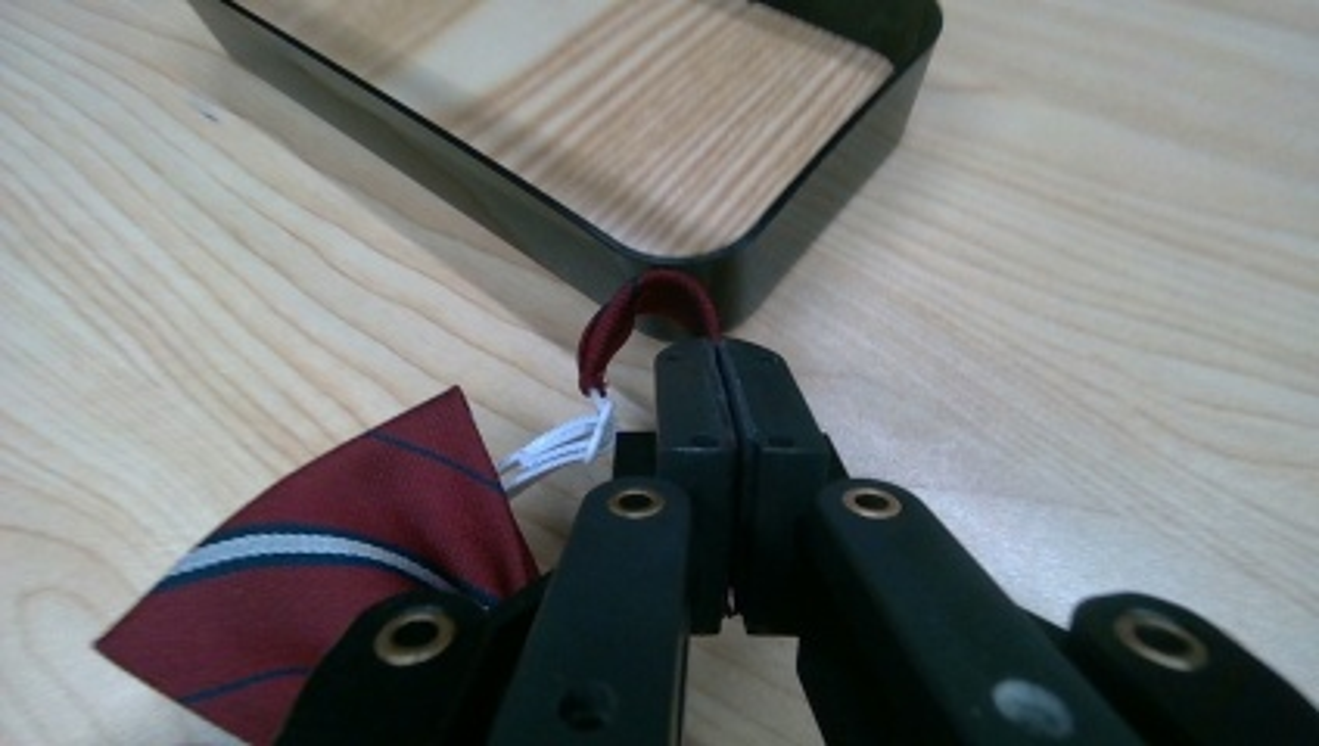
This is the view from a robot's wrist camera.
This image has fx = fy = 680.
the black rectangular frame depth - 5.0 inches.
